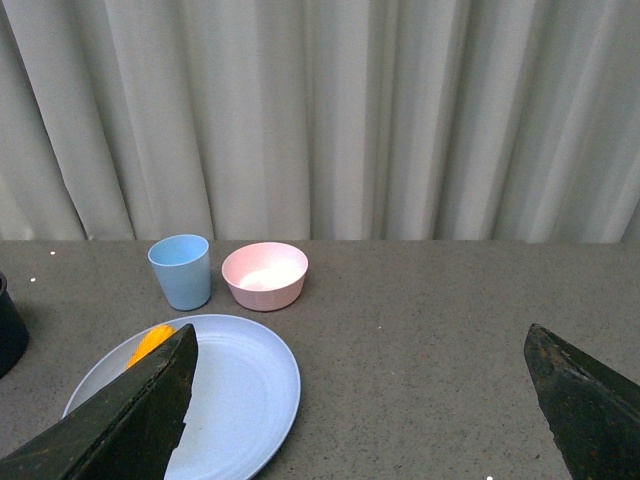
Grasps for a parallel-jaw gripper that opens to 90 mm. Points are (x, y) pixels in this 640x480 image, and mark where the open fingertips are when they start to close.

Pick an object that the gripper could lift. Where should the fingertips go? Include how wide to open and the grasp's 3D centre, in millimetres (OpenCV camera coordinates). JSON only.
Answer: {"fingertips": [[149, 288], [219, 270]], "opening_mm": 90, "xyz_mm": [-178, 45, 524]}

